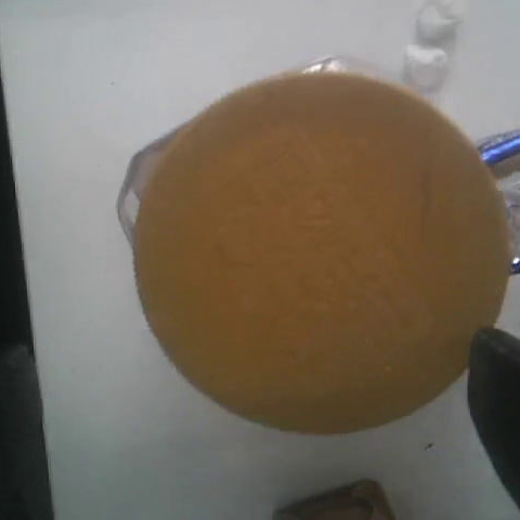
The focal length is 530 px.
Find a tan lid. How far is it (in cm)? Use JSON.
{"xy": [323, 243], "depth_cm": 13.5}
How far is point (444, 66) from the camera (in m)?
0.284
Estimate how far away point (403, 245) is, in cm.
13.4
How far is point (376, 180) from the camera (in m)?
0.133
